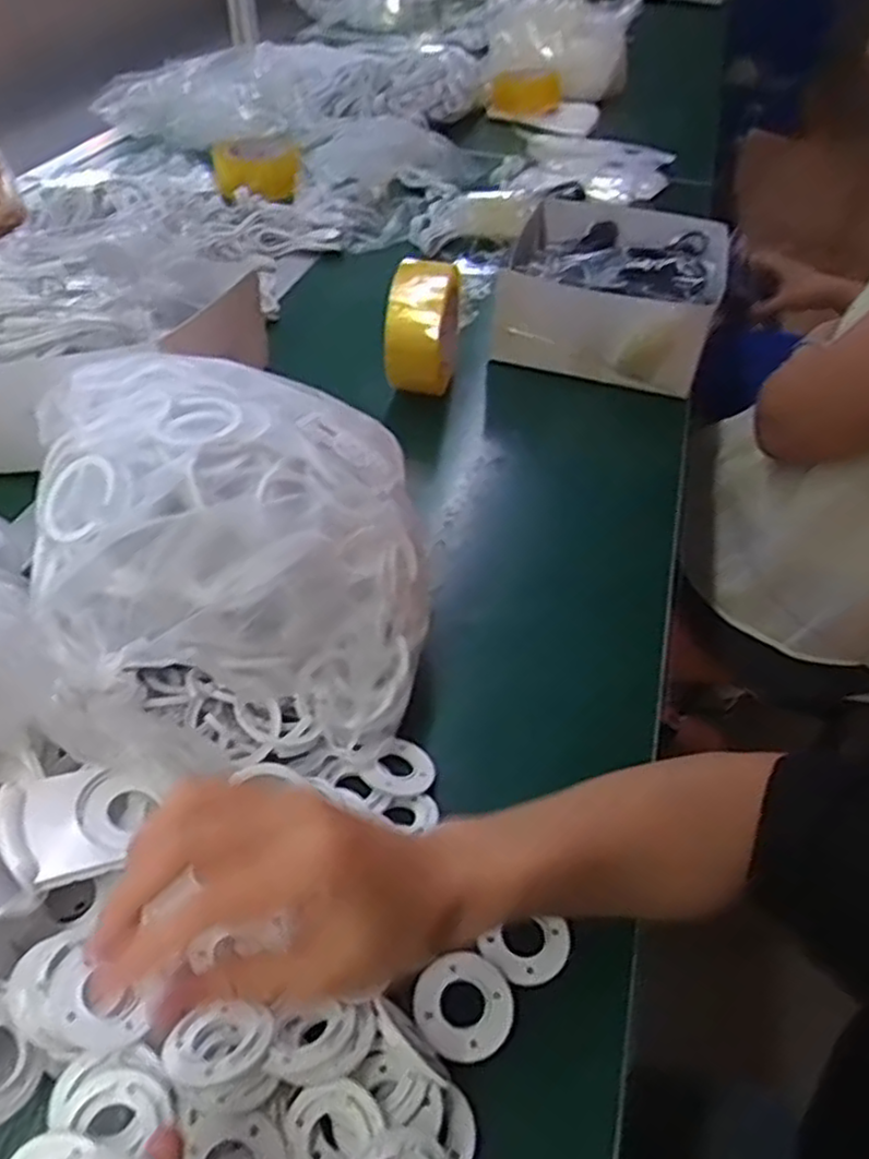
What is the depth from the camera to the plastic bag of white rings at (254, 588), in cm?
47.4
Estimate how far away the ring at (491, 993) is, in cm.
35.6
